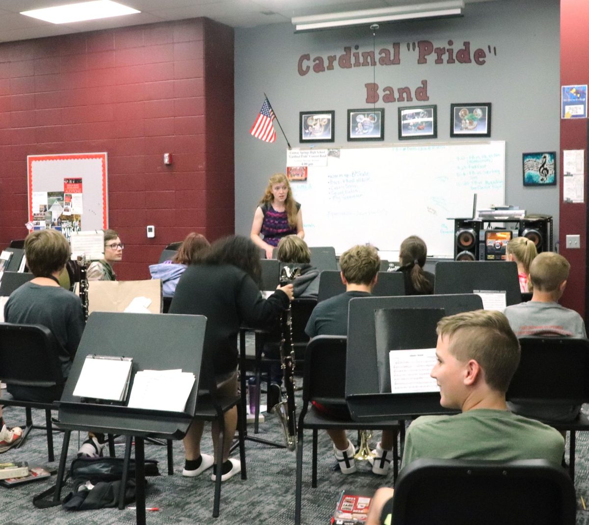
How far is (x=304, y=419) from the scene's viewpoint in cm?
290

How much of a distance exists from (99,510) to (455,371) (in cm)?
206

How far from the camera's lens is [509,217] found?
6070mm

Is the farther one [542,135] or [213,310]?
[542,135]

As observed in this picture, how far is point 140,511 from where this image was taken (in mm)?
2311

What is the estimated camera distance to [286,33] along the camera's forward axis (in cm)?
762

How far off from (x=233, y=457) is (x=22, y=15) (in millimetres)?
5536

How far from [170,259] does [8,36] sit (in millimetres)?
4492

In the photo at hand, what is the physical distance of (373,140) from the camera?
731 centimetres

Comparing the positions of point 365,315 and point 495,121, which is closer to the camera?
point 365,315

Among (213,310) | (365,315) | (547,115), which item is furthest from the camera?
(547,115)

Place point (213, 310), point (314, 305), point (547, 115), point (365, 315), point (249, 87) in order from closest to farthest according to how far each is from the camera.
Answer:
1. point (365, 315)
2. point (213, 310)
3. point (314, 305)
4. point (547, 115)
5. point (249, 87)

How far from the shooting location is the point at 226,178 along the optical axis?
25.9ft

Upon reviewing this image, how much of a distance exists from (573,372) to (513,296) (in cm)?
92

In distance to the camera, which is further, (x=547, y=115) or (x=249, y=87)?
(x=249, y=87)

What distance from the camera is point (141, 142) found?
25.7 ft

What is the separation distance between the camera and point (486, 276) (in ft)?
12.1

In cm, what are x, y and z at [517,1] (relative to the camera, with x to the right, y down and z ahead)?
(207, -242, 664)

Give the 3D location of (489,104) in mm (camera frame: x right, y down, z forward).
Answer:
(1850, -1500, 6789)

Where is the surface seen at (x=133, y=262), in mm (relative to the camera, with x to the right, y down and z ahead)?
(-1806, 3, 8023)

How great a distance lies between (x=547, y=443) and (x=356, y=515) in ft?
4.37

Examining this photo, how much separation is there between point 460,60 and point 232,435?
4790 mm

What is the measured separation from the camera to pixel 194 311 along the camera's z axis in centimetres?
323
